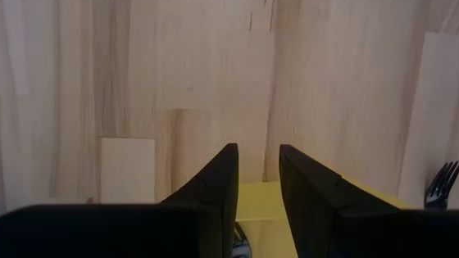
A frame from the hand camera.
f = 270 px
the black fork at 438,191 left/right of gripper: right
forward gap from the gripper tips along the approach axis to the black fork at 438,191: 13 cm
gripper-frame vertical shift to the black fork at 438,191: 11 cm down
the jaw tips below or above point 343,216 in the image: above
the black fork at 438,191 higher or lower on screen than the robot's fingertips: lower
